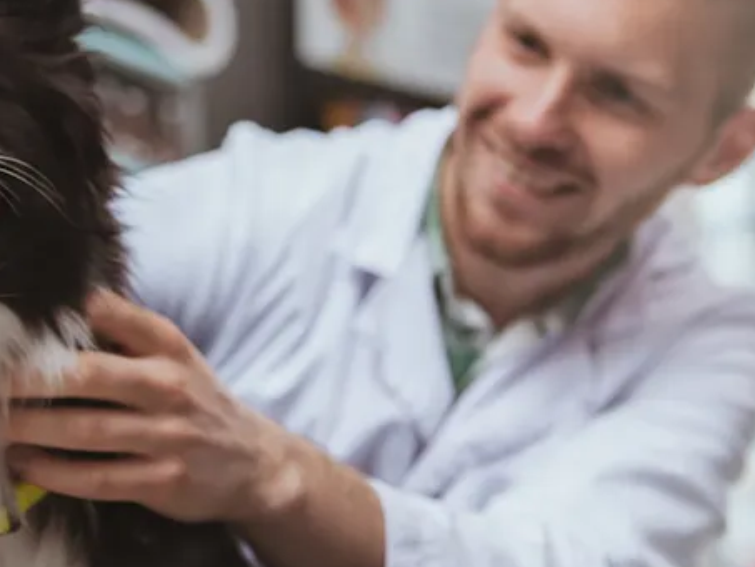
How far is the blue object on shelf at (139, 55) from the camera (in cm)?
145.4
